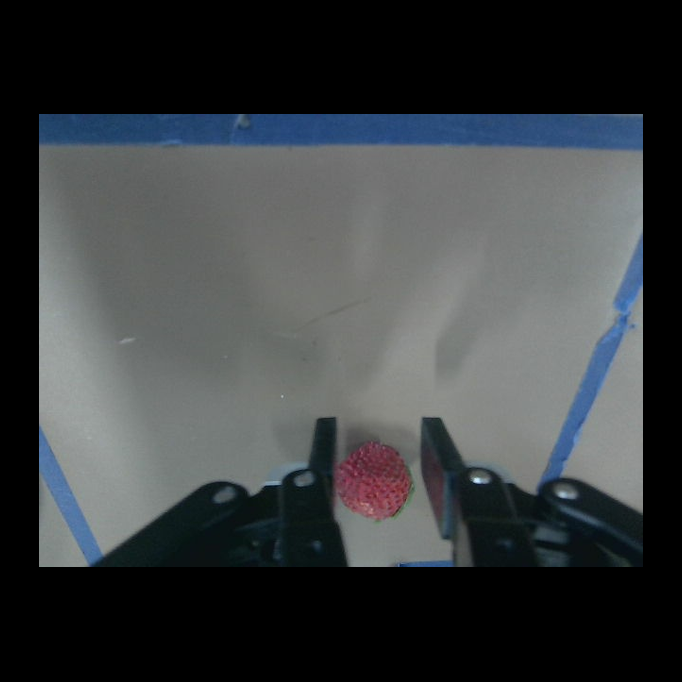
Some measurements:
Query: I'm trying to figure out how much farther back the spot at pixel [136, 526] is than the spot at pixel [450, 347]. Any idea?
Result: About 4.9 cm
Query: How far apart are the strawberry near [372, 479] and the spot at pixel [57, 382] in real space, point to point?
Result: About 12.9 cm
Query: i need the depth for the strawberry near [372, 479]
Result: About 17.3 cm
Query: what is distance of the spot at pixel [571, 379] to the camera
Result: About 18.7 cm
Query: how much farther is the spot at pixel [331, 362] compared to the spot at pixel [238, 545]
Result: About 7.3 cm
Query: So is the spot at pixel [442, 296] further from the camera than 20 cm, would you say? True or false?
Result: False
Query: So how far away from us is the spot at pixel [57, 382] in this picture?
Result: About 17.1 cm
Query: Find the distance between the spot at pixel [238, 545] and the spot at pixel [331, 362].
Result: About 8.5 cm
